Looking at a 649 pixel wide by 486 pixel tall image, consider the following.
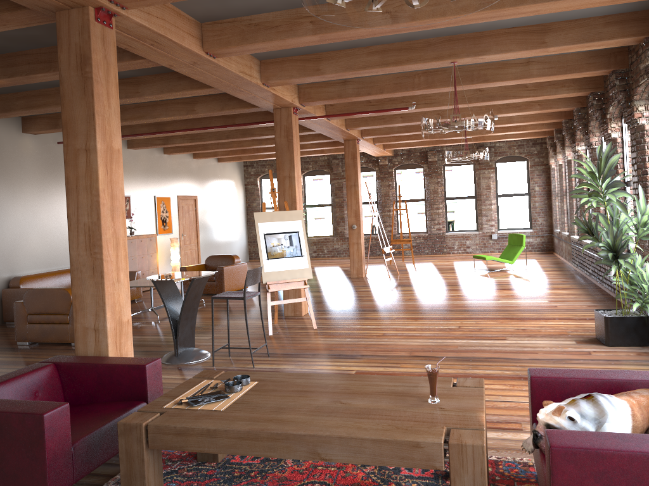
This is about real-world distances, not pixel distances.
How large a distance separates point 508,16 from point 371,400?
139 inches

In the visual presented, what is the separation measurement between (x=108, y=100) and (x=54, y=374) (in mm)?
1963

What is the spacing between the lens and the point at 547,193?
15929 mm

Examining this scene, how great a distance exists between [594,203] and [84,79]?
15.6ft

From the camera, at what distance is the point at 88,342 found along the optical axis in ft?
13.3

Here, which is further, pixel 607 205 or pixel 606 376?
pixel 607 205

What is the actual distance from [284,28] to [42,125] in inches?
240

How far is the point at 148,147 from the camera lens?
1235 cm

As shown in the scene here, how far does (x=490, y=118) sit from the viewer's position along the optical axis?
6.02 meters

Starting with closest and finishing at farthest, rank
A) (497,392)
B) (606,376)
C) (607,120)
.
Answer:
(606,376) → (497,392) → (607,120)

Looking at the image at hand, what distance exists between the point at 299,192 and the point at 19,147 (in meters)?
4.95

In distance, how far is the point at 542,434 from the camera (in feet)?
8.31

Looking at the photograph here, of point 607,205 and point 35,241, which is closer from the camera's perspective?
point 607,205

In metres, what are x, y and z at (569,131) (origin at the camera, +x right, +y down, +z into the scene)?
(4.92, -1.71, 11.28)

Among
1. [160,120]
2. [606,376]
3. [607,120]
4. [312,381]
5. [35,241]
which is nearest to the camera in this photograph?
[606,376]

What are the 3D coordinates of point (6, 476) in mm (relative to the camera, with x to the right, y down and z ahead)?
(-1628, 1333, 2876)

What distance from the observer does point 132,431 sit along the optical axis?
9.01ft

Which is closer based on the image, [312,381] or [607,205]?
[312,381]

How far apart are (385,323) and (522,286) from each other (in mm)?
3788

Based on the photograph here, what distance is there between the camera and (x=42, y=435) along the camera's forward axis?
2.81 m

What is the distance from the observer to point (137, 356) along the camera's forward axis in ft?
20.8

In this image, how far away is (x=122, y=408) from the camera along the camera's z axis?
351 cm

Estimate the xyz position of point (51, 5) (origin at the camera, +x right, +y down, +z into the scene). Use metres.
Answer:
(-1.91, -1.49, 3.94)
